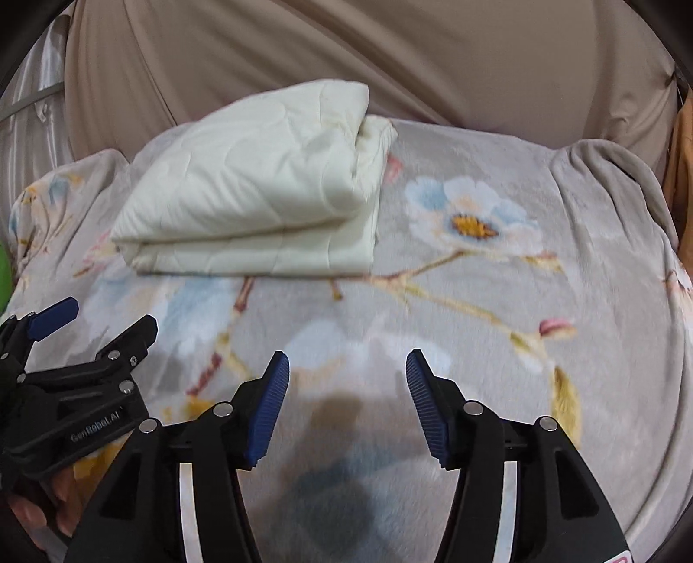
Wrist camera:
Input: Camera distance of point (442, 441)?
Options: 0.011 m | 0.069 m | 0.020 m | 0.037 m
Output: 0.069 m
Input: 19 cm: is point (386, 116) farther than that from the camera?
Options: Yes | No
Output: Yes
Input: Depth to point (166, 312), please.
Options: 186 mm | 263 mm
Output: 186 mm
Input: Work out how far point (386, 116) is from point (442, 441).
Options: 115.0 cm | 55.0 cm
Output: 55.0 cm
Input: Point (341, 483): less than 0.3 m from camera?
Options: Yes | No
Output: Yes
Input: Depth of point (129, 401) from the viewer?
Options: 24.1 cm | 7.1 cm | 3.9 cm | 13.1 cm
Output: 7.1 cm
